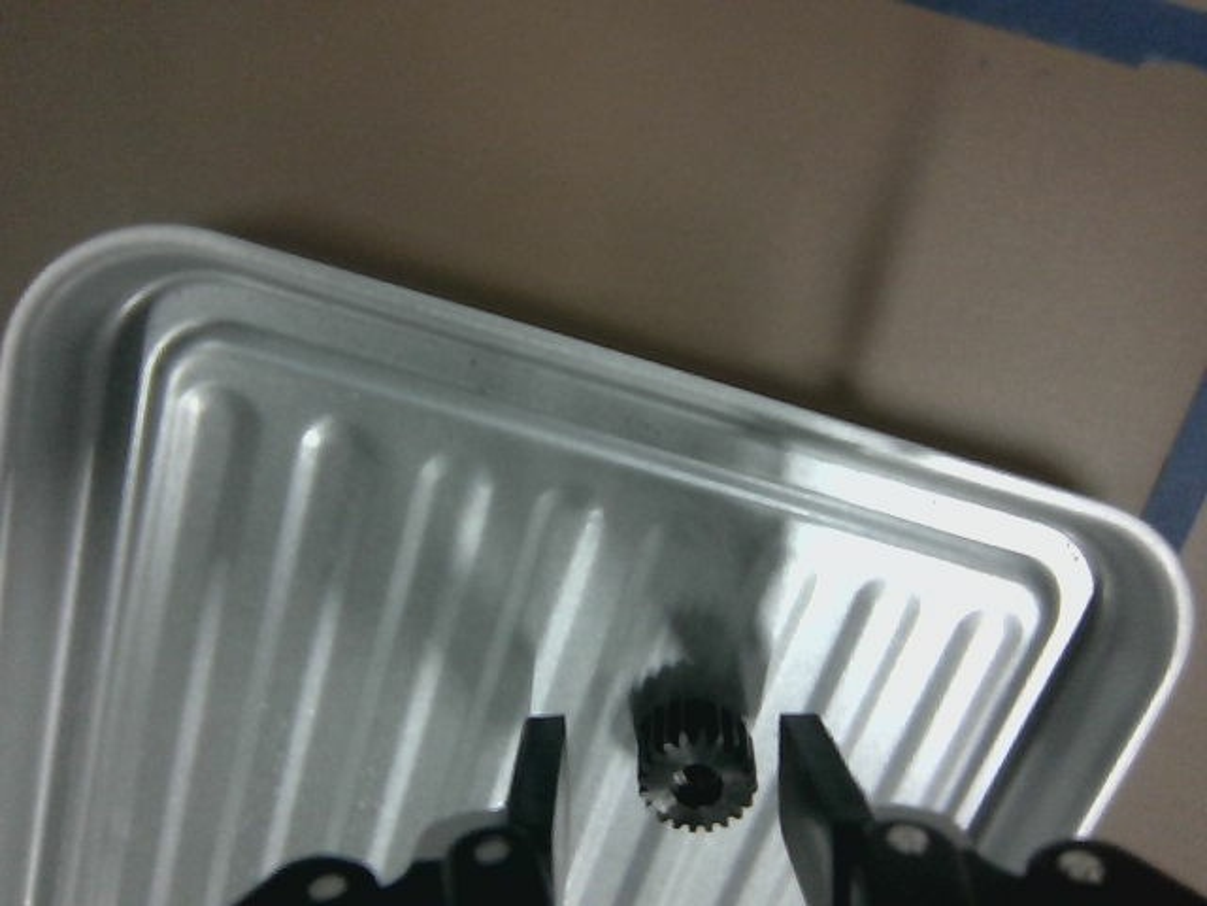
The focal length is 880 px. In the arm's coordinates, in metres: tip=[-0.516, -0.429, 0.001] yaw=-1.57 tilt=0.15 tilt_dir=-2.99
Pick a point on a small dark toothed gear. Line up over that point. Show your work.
Small dark toothed gear: pixel (698, 782)
Spot straight below the gripper: (671, 769)
Error right in the image ≈ 0.005 m
Error up in the image ≈ 0.001 m
Image right, in the arm's axes = (cos(yaw), sin(yaw)) = (cos(-1.57), sin(-1.57)) = (0.001, -1.000)
Image up, in the arm's axes = (-sin(yaw), cos(yaw)) = (1.000, 0.001)
Move = error right × image right + error up × image up = 0.005 × (0.001, -1.000) + 0.001 × (1.000, 0.001) = (0.001, -0.005) m
New position = tip + move = (-0.516, -0.429) + (0.001, -0.005) = (-0.515, -0.434) m
Length of the move = √(0.001² + (-0.005)²) = 0.005 m
Lined up already (within 0.02 m)? 0.005 < 0.02, so yes
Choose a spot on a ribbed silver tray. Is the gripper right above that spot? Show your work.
Ribbed silver tray: pixel (336, 523)
Spot straight below the gripper: (671, 769)
Error right in the image ≈ -0.056 m
Error up in the image ≈ 0.048 m
Image right, in the arm's axes = (cos(yaw), sin(yaw)) = (cos(-1.57), sin(-1.57)) = (0.001, -1.000)
Image up, in the arm's axes = (-sin(yaw), cos(yaw)) = (1.000, 0.001)
Move = error right × image right + error up × image up = -0.056 × (0.001, -1.000) + 0.048 × (1.000, 0.001) = (0.048, 0.056) m
New position = tip + move = (-0.516, -0.429) + (0.048, 0.056) = (-0.468, -0.373) m
Length of the move = √(0.048² + 0.056²) = 0.074 m
Lined up (within 0.02 m)? 0.074 ≥ 0.02, so no
